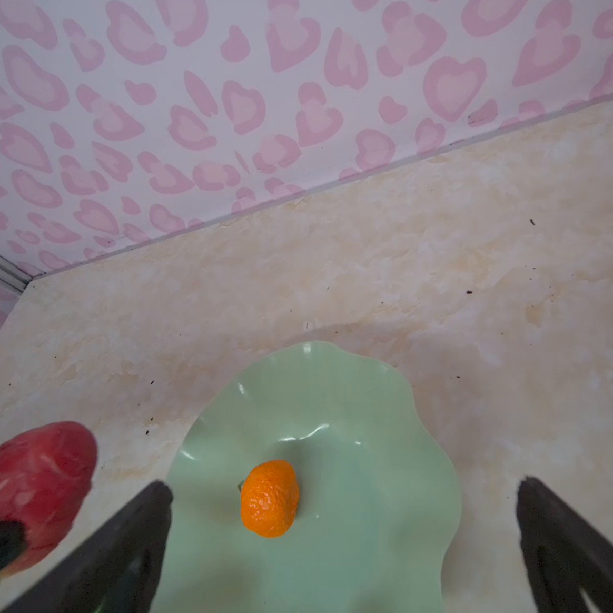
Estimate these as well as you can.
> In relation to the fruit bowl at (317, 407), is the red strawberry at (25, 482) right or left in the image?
left
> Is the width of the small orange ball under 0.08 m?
yes
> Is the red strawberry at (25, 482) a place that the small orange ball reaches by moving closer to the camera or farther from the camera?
closer
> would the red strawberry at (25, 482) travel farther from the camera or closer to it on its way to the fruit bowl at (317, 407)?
farther
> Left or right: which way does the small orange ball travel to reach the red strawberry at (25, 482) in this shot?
left
